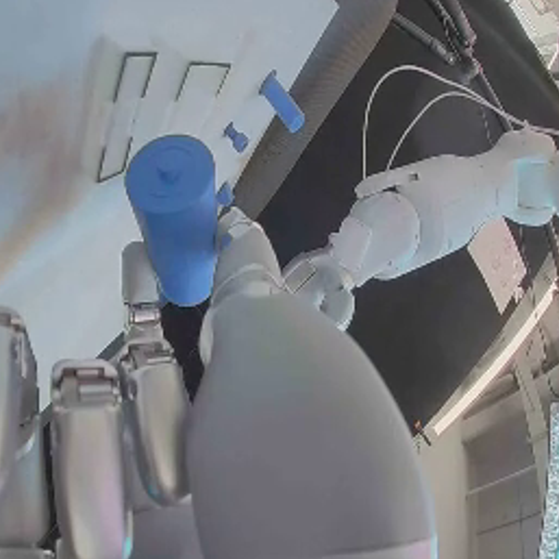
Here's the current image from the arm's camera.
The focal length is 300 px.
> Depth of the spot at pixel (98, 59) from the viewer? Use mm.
90 millimetres
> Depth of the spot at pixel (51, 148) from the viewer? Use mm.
93 millimetres
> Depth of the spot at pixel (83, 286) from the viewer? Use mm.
186 millimetres
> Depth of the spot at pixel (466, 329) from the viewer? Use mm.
1094 millimetres
